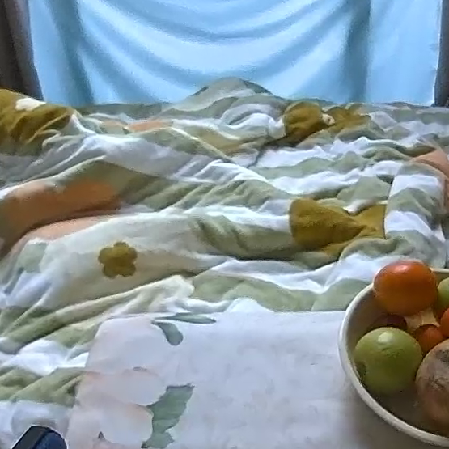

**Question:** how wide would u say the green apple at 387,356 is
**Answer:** 5.3 centimeters

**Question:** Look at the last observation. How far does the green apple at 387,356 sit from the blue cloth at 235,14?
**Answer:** 135.0 centimeters

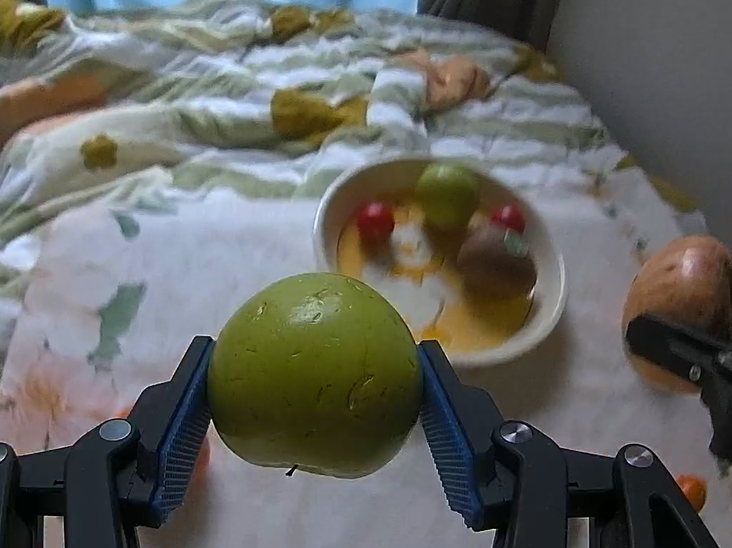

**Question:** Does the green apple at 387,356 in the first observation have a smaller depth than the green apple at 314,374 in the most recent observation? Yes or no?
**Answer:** no

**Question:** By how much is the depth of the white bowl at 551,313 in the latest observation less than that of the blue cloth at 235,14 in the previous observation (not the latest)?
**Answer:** 108.8 centimeters

